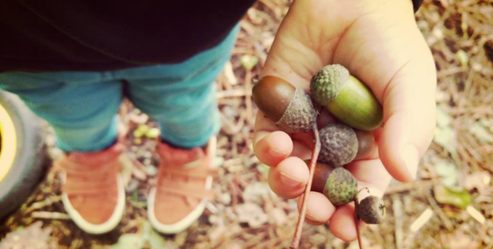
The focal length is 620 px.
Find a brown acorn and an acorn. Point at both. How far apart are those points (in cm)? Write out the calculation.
Brown acorn: at (285, 104), depth ≈ 23.3 cm
Acorn: at (346, 98), depth ≈ 23.6 cm
Difference in the image plane ≈ 2.4 cm
Depth difference = 23.6 - 23.3 = 0.3 cm
Total distance = √(difference in the image plane² + depth difference²) = √(2.4² + 0.3²) = 2.4 cm
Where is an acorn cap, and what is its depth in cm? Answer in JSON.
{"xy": [298, 113], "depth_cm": 23.3}
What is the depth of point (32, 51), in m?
0.231
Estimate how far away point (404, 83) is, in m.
0.228
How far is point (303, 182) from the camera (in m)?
0.224
